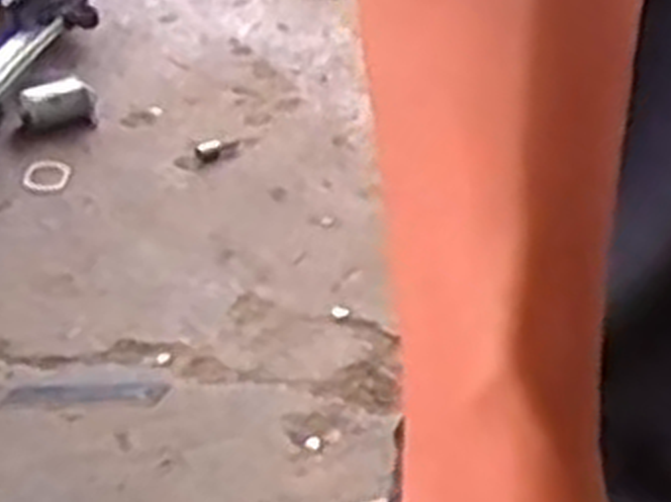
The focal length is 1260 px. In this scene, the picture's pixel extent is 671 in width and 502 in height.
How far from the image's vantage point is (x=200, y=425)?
2.360 ft

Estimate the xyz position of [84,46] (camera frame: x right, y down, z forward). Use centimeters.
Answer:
(-21.6, -17.6, 107.6)

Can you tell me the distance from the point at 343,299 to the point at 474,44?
564mm

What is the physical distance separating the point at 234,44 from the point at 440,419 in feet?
2.833

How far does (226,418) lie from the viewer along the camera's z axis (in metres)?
0.726

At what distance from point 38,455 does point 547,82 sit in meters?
0.500

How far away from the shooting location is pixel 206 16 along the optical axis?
3.842 ft

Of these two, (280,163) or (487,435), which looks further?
(280,163)

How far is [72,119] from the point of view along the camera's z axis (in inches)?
38.19

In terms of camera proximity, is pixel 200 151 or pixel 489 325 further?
pixel 200 151

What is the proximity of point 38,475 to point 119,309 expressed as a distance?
0.489 ft

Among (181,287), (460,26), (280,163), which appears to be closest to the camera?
(460,26)

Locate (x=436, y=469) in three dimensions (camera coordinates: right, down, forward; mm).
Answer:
(23, 51, 295)

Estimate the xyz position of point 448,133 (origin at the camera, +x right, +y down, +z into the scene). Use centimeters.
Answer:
(2.4, -2.5, 27.2)

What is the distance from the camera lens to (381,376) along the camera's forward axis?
76.6 centimetres

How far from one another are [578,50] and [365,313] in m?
0.548

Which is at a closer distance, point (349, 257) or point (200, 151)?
point (349, 257)

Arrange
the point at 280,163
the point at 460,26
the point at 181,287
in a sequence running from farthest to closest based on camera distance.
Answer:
the point at 280,163 > the point at 181,287 > the point at 460,26

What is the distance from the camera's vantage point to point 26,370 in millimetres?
750

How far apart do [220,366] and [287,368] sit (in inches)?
1.61

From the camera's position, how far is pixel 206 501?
674 millimetres

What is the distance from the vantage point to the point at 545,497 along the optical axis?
279mm

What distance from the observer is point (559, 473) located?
27.9 centimetres
